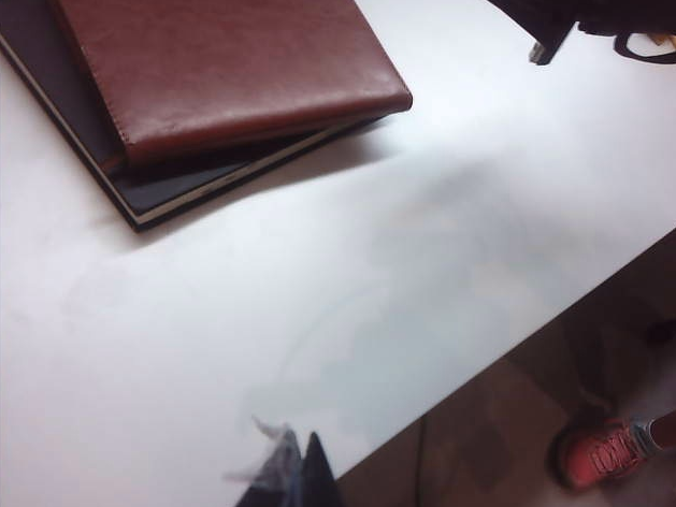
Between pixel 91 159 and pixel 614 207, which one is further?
pixel 614 207

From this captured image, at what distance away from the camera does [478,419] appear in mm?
1226

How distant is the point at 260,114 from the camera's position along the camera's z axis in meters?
0.316

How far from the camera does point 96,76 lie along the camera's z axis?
28.2 centimetres

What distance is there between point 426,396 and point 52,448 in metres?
0.214

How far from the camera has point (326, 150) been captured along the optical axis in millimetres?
385

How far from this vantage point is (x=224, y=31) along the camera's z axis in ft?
1.095

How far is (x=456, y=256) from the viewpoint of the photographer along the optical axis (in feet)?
1.278

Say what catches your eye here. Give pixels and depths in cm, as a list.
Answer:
- black book [156, 189]: 28.9 cm
- red book [225, 66]: 32.2 cm
- red shoe [606, 459]: 120.7 cm

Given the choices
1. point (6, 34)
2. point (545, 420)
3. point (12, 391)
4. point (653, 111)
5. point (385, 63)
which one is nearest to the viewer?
point (12, 391)

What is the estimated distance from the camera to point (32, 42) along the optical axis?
0.300 m

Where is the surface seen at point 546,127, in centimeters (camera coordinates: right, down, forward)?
(22.3, -13.5, 52.1)

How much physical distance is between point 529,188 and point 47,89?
1.295 ft

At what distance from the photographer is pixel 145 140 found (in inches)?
11.02

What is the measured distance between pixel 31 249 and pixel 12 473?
11.4cm

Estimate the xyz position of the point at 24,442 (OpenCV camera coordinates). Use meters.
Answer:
(-0.148, 0.089, 0.233)

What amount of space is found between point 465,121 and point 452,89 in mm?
40

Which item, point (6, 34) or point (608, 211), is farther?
point (608, 211)
